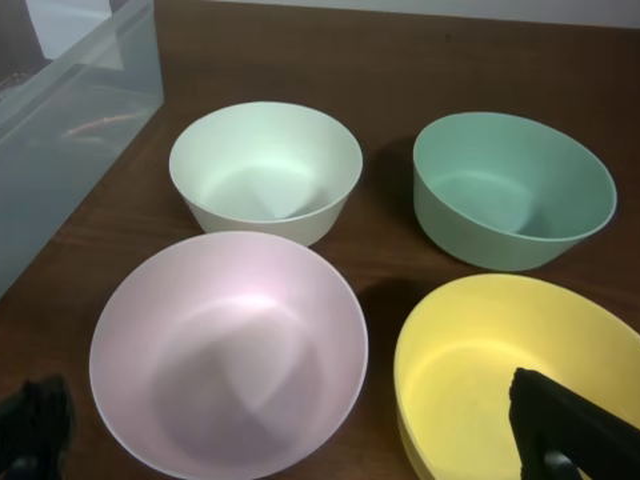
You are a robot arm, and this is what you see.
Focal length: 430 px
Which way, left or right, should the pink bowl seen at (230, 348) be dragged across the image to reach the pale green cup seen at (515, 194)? right
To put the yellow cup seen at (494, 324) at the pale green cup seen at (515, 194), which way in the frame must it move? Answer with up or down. up
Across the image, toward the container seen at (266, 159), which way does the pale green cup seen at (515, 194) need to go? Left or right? left
